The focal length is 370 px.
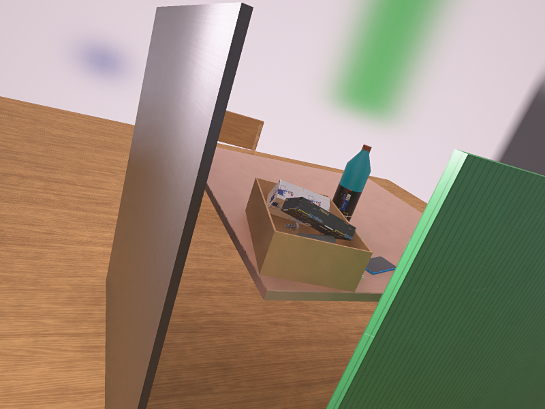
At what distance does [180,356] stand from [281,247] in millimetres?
1087

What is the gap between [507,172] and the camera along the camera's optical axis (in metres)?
0.472

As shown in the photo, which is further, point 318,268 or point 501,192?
point 318,268

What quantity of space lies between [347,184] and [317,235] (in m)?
0.354

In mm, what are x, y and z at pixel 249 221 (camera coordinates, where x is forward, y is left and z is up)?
(1132, 70, -53)

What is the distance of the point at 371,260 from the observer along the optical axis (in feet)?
3.808

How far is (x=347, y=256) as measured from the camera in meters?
0.913

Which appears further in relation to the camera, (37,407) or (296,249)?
(37,407)

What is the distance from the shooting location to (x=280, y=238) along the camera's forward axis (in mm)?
864

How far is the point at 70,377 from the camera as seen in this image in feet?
4.664

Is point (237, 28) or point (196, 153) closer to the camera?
point (237, 28)

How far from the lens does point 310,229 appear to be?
49.43 inches

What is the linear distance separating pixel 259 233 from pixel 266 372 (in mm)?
1051

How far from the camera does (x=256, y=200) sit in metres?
1.108

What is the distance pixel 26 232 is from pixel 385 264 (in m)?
2.036

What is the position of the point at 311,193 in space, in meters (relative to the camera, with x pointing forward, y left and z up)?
(1.157, -0.122, 0.035)

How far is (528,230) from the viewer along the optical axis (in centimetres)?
54.8
